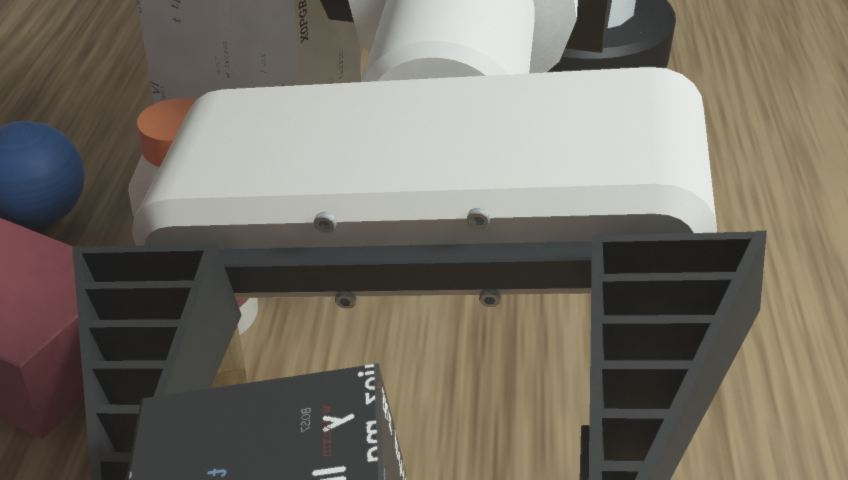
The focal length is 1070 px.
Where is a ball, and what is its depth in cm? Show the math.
Pixel: (38, 174)
Edge pixels: (42, 123), (42, 226)
Apparent size = 226 − 123 = 103 px
Actual size ≈ 4.8 cm
Depth = focal length × actual size ÷ apparent size = 1070 × 4.8 ÷ 103 = 49.9 cm
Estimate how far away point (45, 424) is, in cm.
41.3
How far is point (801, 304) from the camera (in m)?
0.48
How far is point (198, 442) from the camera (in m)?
0.18
